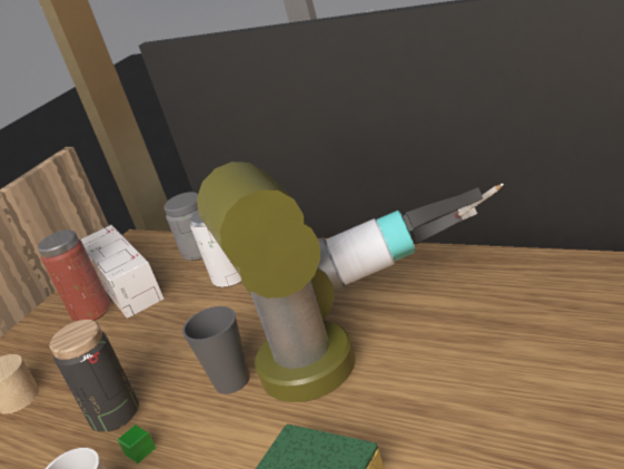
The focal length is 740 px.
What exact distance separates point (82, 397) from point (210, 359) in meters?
0.166

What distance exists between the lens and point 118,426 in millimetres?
941

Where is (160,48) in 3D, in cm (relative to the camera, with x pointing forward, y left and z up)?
(147.6, 30.3, 37.2)

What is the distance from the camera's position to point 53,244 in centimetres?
114.3

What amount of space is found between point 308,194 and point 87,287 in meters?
0.510

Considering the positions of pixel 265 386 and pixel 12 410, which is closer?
pixel 265 386

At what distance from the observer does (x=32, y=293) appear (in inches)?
53.94

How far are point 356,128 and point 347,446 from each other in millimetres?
728

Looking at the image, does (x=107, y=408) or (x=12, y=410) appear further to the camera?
(x=12, y=410)

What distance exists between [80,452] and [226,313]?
24.4 cm

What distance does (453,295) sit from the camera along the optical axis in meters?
1.012

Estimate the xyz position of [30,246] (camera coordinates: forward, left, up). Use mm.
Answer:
(1362, 521, -23)

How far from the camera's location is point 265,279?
32.22 inches

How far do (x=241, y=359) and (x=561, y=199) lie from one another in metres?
0.634

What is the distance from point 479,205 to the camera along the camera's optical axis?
132.8cm

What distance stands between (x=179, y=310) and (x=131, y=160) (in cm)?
115.6

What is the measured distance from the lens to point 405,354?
0.931 meters

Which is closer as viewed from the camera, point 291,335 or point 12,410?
point 291,335

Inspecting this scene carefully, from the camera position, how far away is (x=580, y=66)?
43.80 inches

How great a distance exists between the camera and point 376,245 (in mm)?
934

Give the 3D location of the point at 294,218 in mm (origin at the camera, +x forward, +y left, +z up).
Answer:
(804, 19, 17)
